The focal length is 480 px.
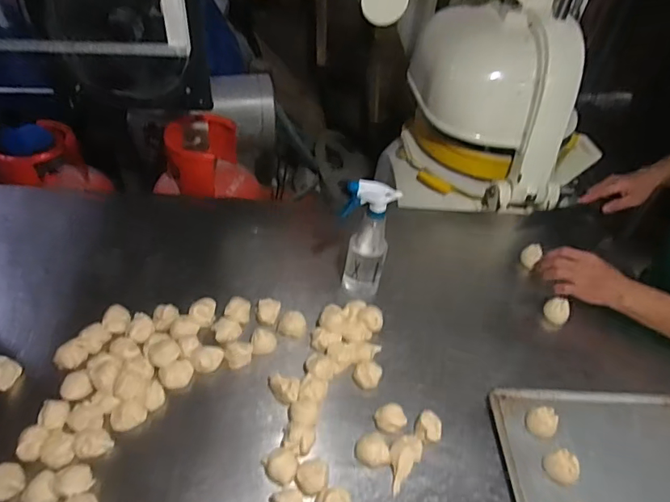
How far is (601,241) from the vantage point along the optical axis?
104.4cm

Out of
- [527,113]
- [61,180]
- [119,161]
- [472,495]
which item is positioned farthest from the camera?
[119,161]

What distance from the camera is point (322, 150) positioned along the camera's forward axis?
2.133 m

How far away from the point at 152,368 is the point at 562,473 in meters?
0.610

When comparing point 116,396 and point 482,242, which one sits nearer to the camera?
point 116,396

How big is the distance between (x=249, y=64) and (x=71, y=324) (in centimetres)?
121.0

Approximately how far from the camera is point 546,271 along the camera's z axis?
2.846ft

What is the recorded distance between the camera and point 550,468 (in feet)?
2.203

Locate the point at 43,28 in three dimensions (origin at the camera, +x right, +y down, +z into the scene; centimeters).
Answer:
(-57.7, -44.0, 92.6)

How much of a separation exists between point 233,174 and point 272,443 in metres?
0.799

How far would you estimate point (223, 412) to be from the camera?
28.49 inches

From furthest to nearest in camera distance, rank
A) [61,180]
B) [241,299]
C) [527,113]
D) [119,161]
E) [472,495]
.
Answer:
[119,161] > [61,180] > [527,113] > [241,299] > [472,495]

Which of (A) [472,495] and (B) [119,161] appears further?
(B) [119,161]

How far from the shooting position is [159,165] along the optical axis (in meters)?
1.419

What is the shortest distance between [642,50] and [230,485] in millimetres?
1890

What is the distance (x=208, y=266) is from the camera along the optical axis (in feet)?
3.023

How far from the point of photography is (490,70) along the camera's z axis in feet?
3.432

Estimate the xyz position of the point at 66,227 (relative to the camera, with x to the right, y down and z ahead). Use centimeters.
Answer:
(-53.3, -4.6, 93.2)

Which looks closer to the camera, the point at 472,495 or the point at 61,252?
the point at 472,495

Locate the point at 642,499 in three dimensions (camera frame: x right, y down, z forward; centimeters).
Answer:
(41.8, 34.0, 67.2)

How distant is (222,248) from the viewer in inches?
37.13

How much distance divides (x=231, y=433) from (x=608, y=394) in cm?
59.5

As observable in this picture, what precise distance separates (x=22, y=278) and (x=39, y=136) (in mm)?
437
